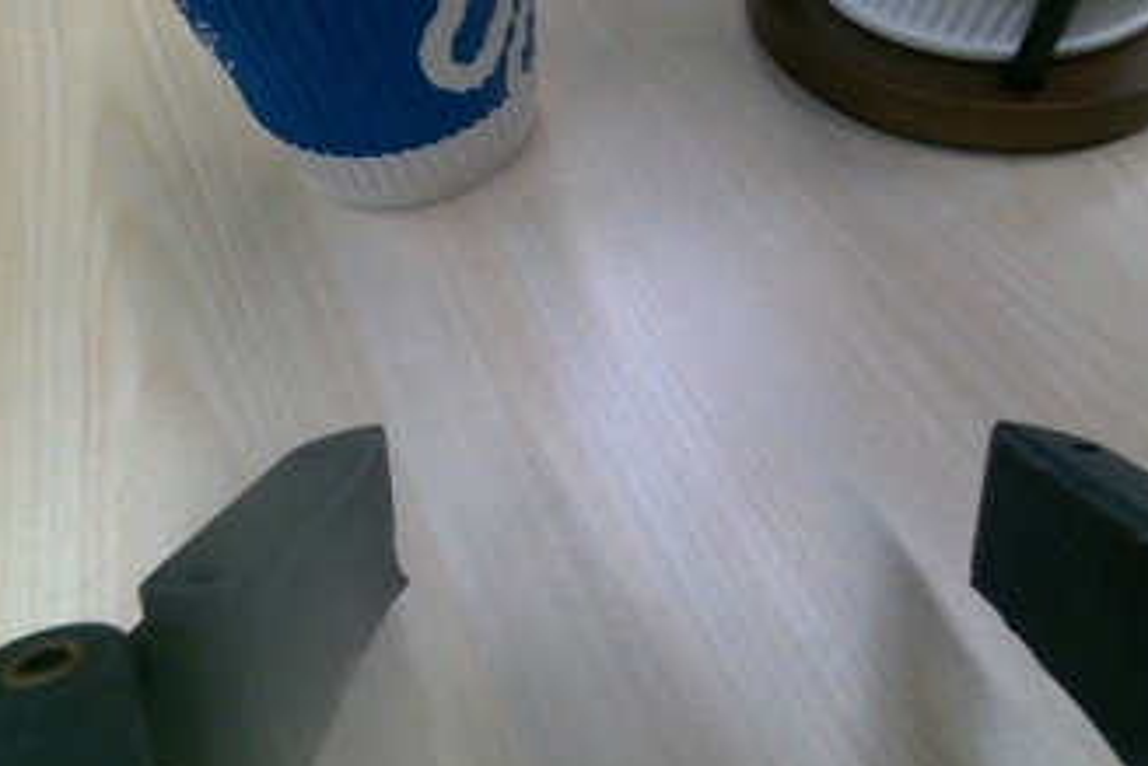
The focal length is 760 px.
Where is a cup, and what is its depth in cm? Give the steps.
Location: (386, 82)
Edge pixels: (246, 103), (533, 103)
Size in pixels = 533 - 246 = 287 px
Actual size: about 5.4 cm
Distance from the camera = focal length * actual size / size in pixels = 760 * 5.4 / 287 = 14.3 cm
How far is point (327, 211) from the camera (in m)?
0.16
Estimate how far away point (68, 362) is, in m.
0.14
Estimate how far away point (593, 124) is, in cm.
16.8
